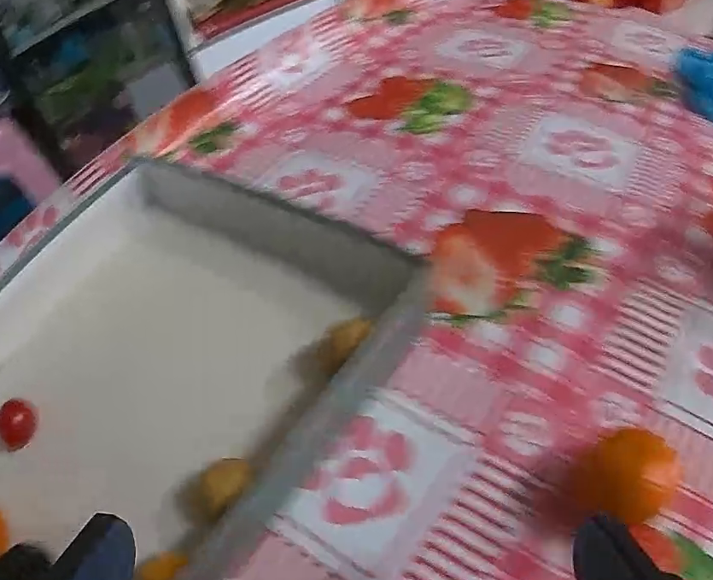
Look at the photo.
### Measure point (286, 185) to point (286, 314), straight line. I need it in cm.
roughly 10.7cm

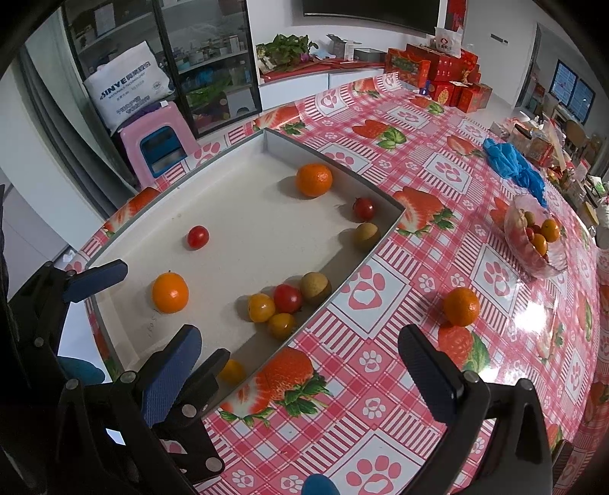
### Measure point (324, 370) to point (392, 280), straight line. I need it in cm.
roughly 10.5cm

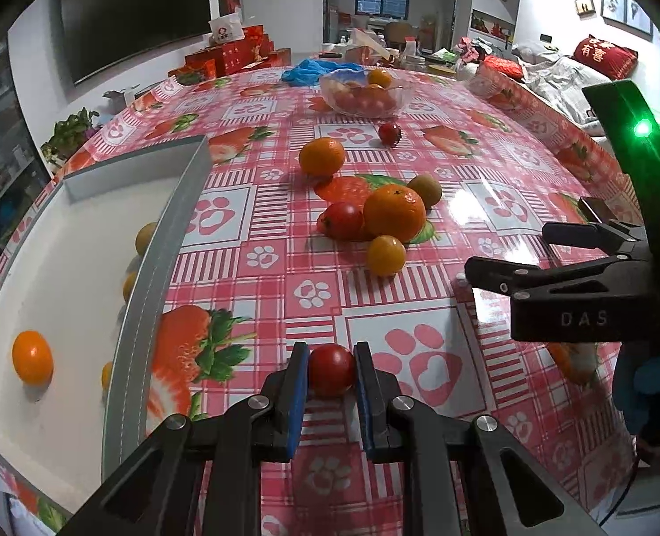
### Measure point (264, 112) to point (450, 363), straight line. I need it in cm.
roughly 36.7cm

